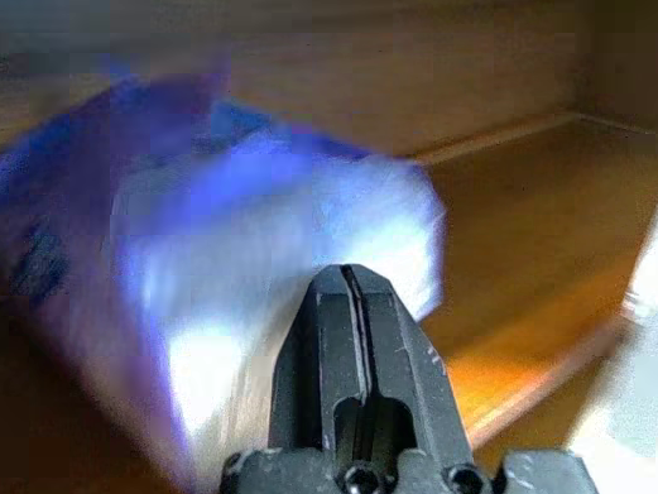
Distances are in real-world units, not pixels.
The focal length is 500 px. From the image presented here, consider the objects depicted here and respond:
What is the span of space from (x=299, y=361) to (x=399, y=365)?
0.65 inches

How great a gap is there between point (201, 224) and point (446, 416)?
6.2 cm

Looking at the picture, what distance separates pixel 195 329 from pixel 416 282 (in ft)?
0.241

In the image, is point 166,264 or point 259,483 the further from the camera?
point 166,264

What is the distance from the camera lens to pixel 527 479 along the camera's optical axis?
2.38 inches

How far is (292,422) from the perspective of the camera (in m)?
0.070

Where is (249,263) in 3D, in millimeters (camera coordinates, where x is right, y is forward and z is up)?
(-17, 108, -4)

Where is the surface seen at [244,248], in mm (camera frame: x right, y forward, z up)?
(-18, 107, 0)

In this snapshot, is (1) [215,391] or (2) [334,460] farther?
(1) [215,391]

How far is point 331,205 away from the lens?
0.403 feet

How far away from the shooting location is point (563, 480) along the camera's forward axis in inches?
2.39

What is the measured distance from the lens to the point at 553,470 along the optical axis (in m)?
0.062

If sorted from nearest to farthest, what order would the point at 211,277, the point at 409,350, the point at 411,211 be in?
1. the point at 409,350
2. the point at 211,277
3. the point at 411,211

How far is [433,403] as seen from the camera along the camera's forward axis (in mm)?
72

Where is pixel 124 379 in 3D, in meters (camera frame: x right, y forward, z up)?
(-0.043, 0.103, -0.028)

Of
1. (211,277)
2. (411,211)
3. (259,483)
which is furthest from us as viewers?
(411,211)

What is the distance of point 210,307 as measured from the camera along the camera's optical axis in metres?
0.102

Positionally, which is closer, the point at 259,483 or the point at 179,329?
the point at 259,483

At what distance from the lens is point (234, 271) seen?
0.106 metres

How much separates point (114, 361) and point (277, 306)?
37mm

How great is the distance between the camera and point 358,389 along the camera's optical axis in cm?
7.3

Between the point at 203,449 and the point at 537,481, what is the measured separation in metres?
0.068

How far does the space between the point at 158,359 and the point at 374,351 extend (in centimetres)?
4.5
